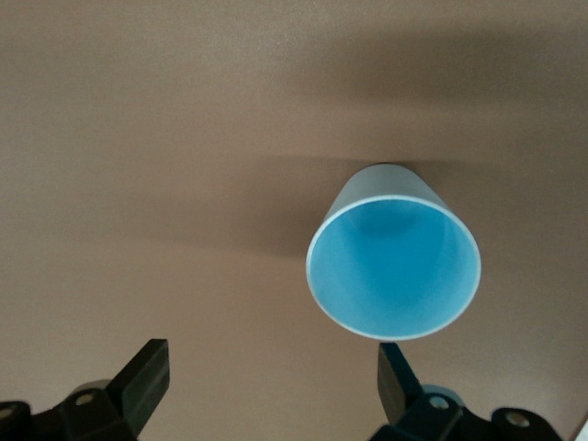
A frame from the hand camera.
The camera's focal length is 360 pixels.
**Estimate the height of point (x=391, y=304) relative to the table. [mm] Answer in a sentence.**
Relative to the table, the height of point (x=391, y=304) is 60 mm.

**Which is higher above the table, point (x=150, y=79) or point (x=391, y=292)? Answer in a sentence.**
Of point (x=150, y=79) and point (x=391, y=292), point (x=391, y=292) is higher.

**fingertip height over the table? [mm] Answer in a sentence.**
The fingertips are 104 mm off the table.

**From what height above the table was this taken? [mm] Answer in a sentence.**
The lens's height over the table is 223 mm.

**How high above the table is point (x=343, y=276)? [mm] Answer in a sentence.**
Measured up from the table, point (x=343, y=276) is at 52 mm.

